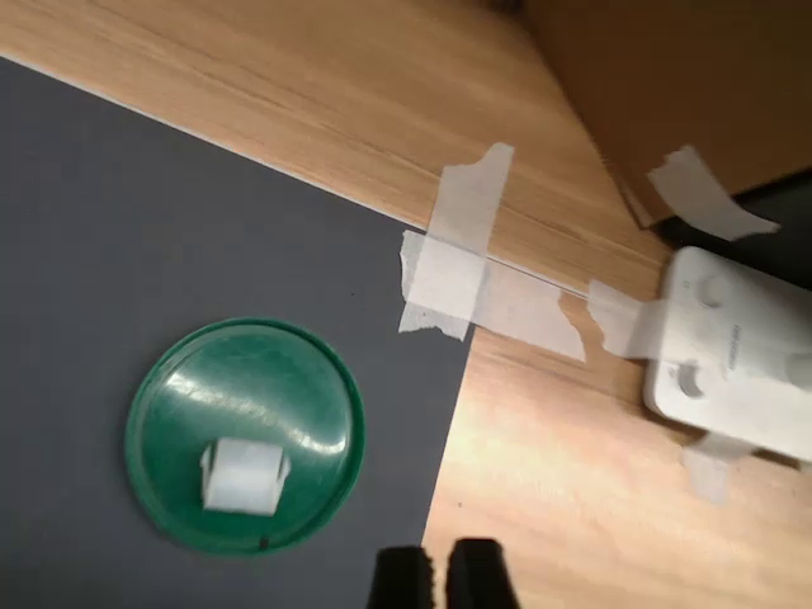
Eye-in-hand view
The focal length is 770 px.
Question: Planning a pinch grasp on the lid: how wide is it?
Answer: 3.5 inches

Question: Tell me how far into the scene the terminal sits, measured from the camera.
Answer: 10.8 inches

